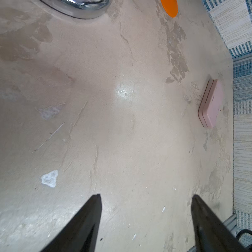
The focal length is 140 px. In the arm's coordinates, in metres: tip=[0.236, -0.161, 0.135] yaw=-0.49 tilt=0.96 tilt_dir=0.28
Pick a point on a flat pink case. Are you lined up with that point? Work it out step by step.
Flat pink case: at (211, 102)
Spot straight below the gripper: (78, 175)
Offset right in the picture ≈ 0.362 m
Offset up in the picture ≈ 0.151 m
Picture right, in the arm's axes = (cos(yaw), sin(yaw)) = (cos(-0.49), sin(-0.49)) = (0.882, -0.471)
Picture up, in the arm's axes = (-sin(yaw), cos(yaw)) = (0.471, 0.882)
Move = offset right × picture right + offset up × picture up = 0.362 × (0.882, -0.471) + 0.151 × (0.471, 0.882) = (0.390, -0.037) m
New position = tip + move = (0.236, -0.161) + (0.390, -0.037) = (0.626, -0.198) m
Length of the move = √(0.390² + (-0.037)²) = 0.392 m
Lined up (within 0.02 m)? 0.392 ≥ 0.02, so no
